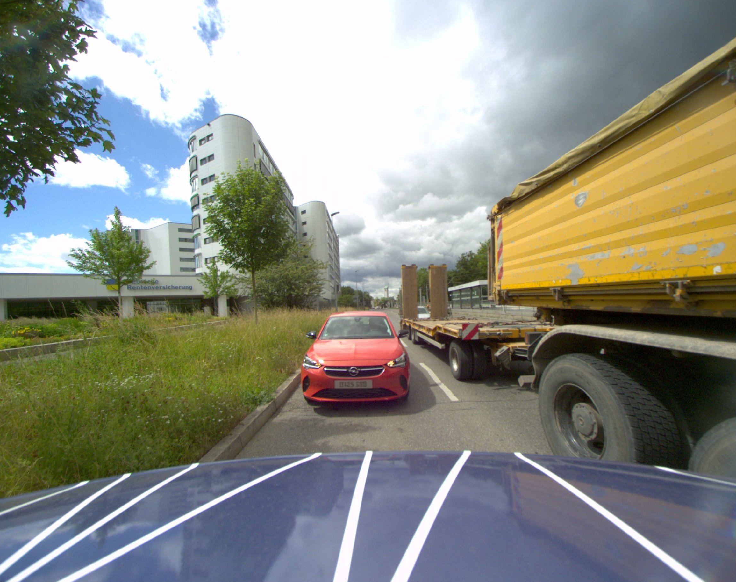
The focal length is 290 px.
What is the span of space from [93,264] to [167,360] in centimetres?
1357

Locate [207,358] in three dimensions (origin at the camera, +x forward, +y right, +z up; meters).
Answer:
(5.74, -3.19, -1.35)

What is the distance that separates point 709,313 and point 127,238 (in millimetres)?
22483

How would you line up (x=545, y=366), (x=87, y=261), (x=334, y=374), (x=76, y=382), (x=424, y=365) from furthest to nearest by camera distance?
(x=87, y=261)
(x=424, y=365)
(x=76, y=382)
(x=334, y=374)
(x=545, y=366)

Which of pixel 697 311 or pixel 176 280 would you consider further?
pixel 176 280

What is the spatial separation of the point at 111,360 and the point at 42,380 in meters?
0.98

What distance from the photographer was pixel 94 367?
5.76 m

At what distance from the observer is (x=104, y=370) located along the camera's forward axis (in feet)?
16.2

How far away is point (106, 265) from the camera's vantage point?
16.5 meters

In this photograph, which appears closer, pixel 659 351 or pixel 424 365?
pixel 659 351

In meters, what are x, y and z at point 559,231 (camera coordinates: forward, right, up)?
(2.30, 1.51, 0.46)

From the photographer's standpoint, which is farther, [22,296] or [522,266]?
[22,296]

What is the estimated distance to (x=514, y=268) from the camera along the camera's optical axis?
9.85 feet

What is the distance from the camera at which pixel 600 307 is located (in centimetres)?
199

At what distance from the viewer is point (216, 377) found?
5.19 metres

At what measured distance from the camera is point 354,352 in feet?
15.0

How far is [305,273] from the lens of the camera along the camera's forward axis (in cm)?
2065

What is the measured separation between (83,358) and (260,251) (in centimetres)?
692

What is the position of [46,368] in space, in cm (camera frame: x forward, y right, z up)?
(579, -645, -157)

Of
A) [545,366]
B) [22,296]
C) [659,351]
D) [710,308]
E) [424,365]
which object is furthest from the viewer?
[22,296]

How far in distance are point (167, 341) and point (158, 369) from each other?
5.28ft

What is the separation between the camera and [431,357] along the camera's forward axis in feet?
29.1

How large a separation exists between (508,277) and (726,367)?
1.76m
